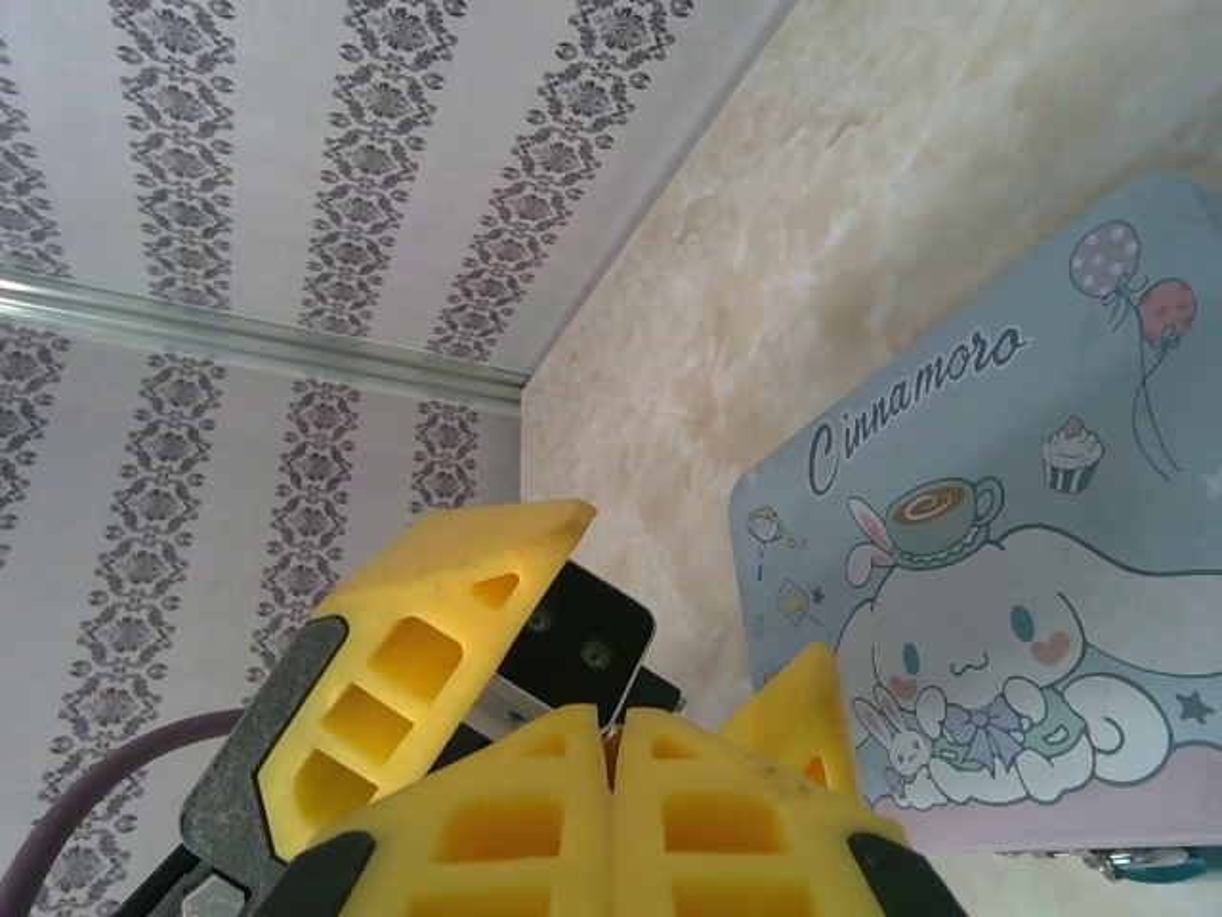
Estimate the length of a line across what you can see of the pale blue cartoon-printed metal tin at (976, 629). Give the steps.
Real size ~ 13.4 cm
Opposite edges: (976, 300), (976, 849)
Size in pixels = 849 - 300 = 549 px
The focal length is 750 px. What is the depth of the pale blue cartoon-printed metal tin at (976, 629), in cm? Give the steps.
Depth = focal length * real size / size in pixels = 750 * 13.4 / 549 = 18.3 cm
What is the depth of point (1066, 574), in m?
0.162
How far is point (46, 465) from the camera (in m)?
0.666
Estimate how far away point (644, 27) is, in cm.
49.2
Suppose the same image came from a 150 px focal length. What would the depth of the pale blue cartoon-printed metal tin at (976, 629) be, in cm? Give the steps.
Depth = focal length * real size / size in pixels = 150 * 13.4 / 549 = 3.7 cm
